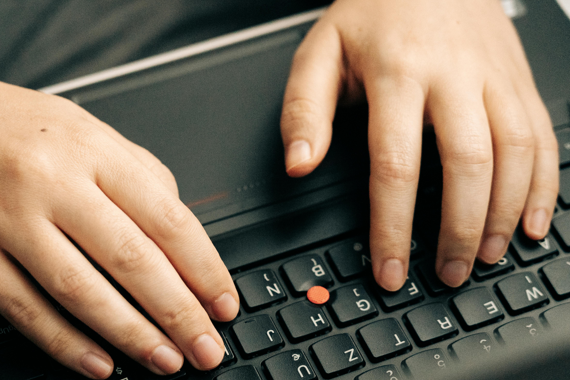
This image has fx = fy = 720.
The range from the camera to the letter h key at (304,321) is 261 mm.
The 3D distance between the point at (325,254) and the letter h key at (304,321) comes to 30 mm.
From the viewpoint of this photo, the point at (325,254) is 277 mm away.
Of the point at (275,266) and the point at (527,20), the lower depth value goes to the point at (275,266).
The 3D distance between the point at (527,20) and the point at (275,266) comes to 170 mm.
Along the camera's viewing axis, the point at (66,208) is 254 mm out.
